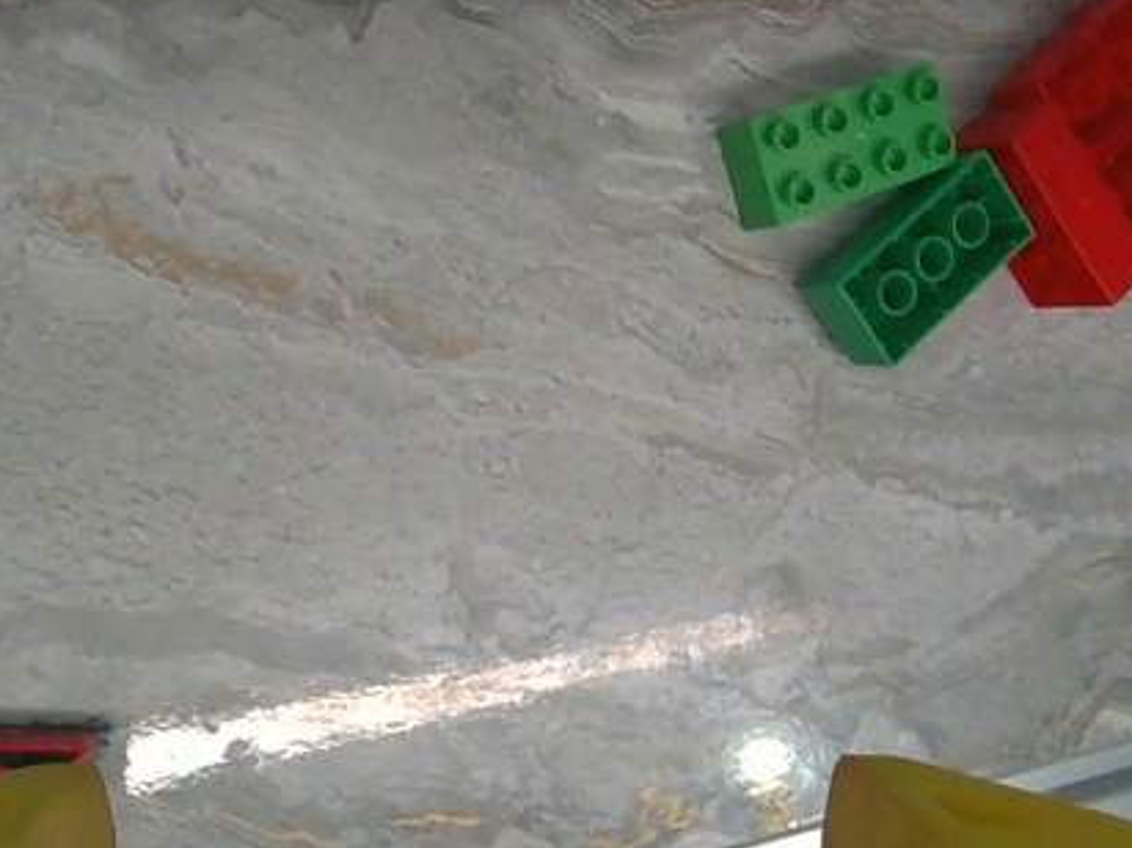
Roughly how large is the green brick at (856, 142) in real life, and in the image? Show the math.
Real span ≈ 6.7 cm
Edge pixels: (731, 183), (946, 114)
Span in pixels = √((946 - 731)² + (183 - 114)²) = 226 px
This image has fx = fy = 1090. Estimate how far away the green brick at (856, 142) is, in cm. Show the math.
Distance = focal length × real span / span in pixels = 1090 × 6.7 / 226 = 32.3 cm
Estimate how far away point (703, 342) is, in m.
0.322
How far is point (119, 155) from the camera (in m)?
0.275
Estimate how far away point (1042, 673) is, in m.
0.365
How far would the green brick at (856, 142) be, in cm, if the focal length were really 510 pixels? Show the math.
Distance = focal length × real span / span in pixels = 510 × 6.7 / 226 = 15.1 cm
